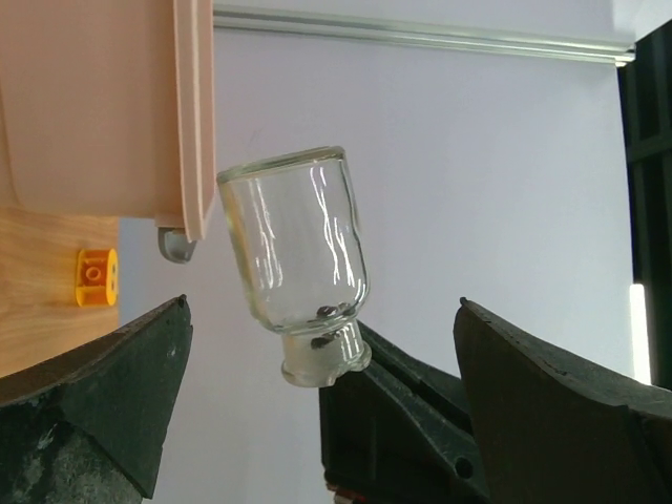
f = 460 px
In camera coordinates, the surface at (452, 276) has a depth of 81 centimetres.
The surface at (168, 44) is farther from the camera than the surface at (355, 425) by 3 centimetres.
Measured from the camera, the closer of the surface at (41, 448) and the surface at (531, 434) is the surface at (41, 448).
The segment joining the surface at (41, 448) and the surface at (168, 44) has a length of 22 centimetres.
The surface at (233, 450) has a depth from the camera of 71 centimetres.
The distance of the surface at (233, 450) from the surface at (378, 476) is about 58 centimetres.
